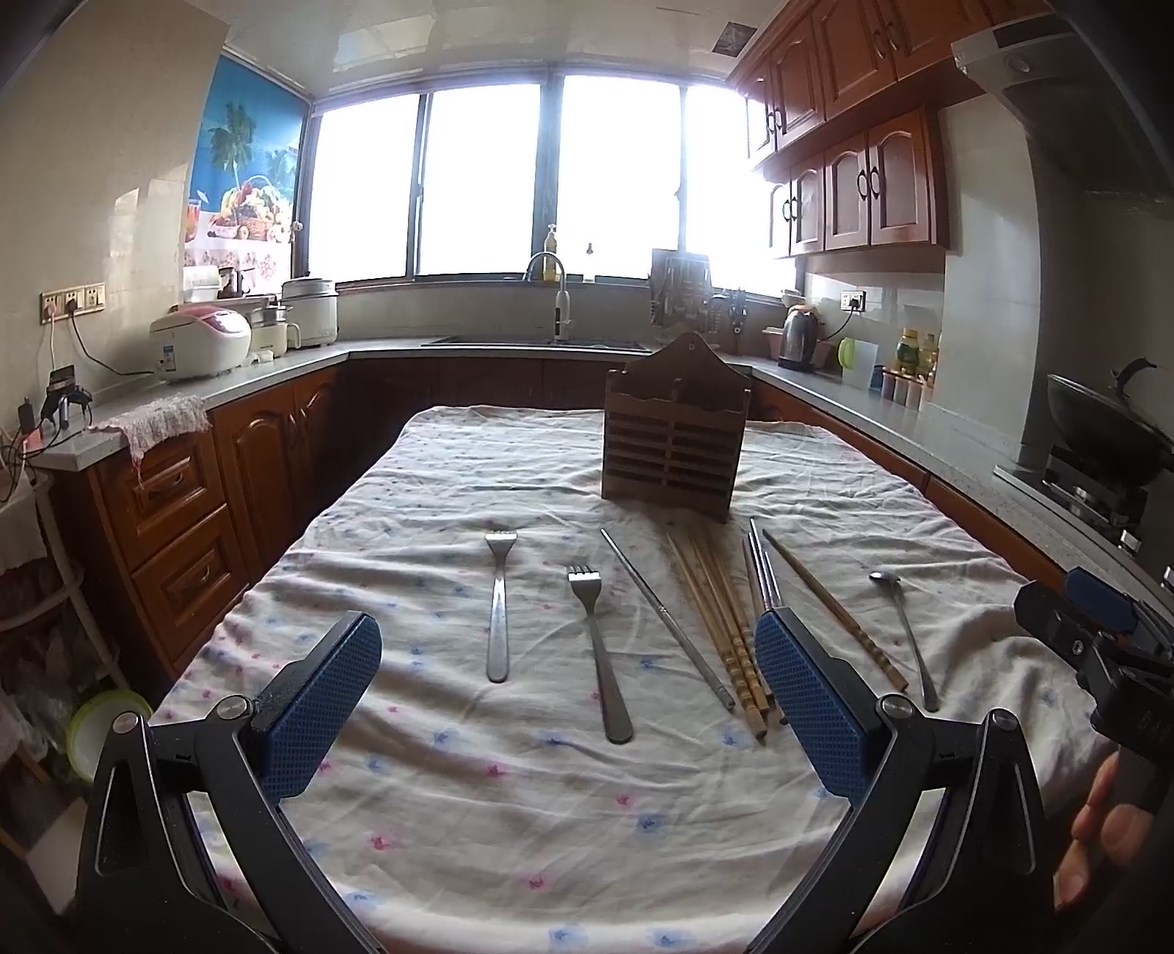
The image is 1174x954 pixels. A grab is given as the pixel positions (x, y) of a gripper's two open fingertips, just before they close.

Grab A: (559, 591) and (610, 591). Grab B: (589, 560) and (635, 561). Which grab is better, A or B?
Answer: A

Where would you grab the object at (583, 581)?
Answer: [[554, 592], [615, 597]]

